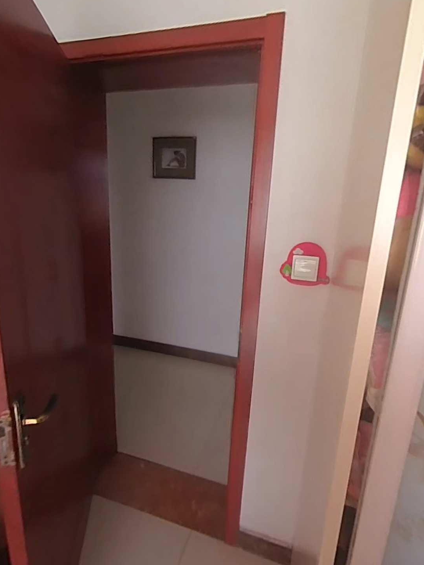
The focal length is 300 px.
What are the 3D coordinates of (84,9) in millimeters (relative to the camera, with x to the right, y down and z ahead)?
(-451, -967, 1077)

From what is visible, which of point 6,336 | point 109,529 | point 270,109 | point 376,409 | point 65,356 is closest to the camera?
point 376,409

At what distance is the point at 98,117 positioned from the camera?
5.137 ft

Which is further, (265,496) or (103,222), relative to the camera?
(103,222)

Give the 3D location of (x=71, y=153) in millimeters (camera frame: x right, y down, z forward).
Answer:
(-624, -573, 1349)

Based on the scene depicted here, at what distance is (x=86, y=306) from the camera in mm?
1486

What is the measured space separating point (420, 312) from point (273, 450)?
1101 mm

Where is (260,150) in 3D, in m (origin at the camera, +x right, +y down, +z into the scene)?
(0.170, -0.459, 1.056)

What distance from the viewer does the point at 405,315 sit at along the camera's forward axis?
0.487m

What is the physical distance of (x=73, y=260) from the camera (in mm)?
1346

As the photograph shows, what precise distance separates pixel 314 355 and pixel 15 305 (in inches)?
39.74

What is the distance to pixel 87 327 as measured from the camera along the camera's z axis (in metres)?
1.467

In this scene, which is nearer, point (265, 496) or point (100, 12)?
point (100, 12)

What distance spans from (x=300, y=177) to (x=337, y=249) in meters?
0.277

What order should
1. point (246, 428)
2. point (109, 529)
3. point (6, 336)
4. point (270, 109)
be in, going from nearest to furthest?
point (6, 336) < point (270, 109) < point (246, 428) < point (109, 529)

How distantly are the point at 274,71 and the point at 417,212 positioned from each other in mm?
802

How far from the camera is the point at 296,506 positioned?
4.425 ft

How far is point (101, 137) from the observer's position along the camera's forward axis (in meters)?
1.573

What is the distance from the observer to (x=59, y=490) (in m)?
1.247

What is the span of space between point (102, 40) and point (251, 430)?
1.674 metres

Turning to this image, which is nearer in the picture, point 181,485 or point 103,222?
point 103,222

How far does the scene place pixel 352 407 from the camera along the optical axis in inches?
19.57

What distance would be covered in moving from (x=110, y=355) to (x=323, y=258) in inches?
49.63
